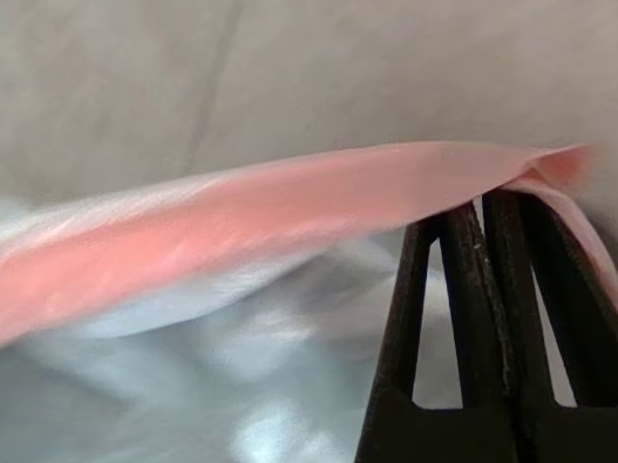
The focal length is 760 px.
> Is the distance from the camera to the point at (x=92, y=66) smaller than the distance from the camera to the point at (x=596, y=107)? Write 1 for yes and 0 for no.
0
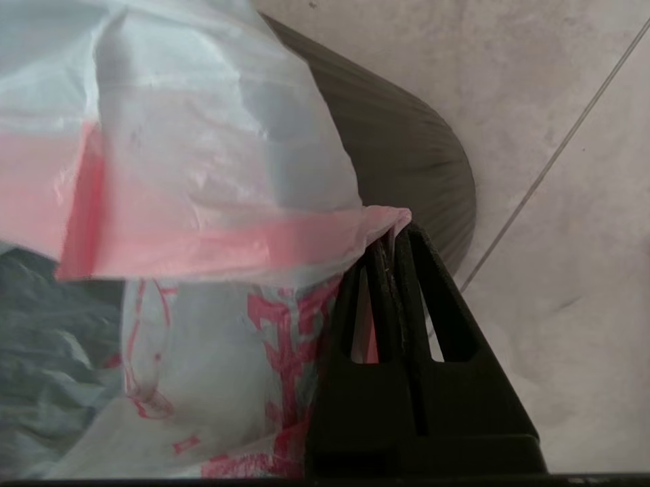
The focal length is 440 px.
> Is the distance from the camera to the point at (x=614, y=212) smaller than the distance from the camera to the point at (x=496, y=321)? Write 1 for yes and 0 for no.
1
